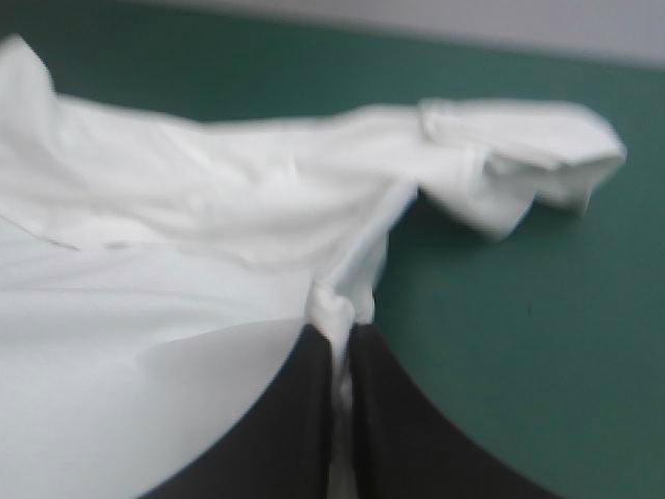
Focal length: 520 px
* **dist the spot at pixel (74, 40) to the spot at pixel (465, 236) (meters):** 0.445
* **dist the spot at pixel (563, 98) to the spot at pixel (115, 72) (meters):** 0.421
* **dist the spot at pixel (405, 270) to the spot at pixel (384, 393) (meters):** 0.319
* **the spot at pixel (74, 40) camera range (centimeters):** 53.2
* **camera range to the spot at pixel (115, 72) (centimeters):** 50.6
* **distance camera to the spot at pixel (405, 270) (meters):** 0.403
